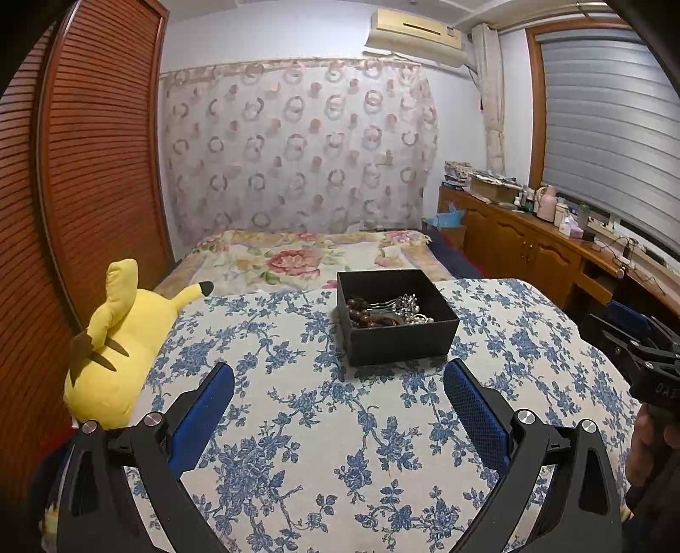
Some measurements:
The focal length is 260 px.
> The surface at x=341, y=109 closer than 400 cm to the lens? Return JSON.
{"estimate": true}
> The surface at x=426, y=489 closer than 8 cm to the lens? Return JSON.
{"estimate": false}
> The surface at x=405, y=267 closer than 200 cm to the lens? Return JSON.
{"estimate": true}
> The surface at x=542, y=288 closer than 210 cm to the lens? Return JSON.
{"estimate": true}
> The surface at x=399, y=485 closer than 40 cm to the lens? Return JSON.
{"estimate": true}
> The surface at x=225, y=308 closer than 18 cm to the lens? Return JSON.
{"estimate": false}
